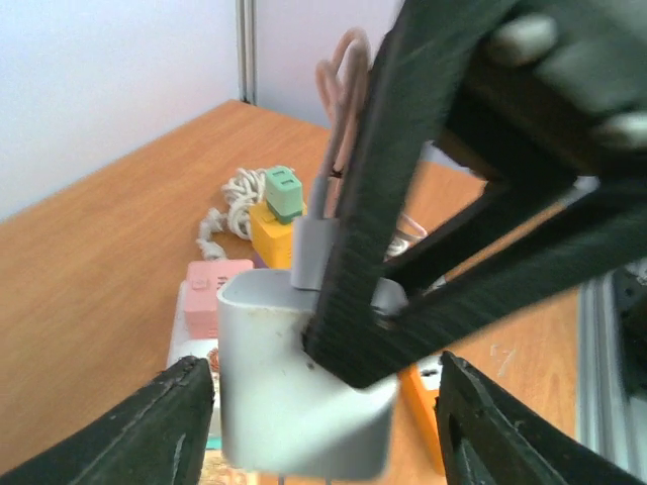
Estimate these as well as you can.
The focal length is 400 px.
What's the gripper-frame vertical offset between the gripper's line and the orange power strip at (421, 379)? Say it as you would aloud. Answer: twenty centimetres down
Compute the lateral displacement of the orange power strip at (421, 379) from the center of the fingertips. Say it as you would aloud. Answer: nine centimetres to the right
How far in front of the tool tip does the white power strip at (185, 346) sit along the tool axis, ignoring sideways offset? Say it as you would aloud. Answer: sixteen centimetres
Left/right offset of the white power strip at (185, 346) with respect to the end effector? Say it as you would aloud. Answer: eleven centimetres to the left
